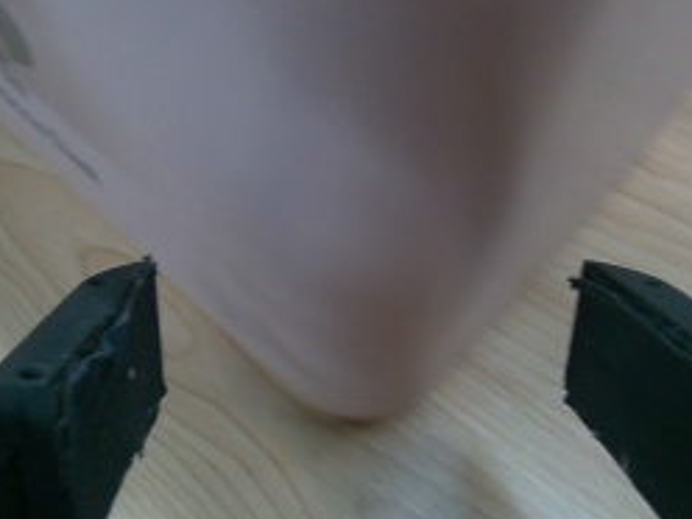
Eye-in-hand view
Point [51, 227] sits 16.7 cm from the camera.
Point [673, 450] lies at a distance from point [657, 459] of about 0.4 cm.
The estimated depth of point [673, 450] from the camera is 7.4 cm.
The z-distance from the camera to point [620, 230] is 17.4 cm.
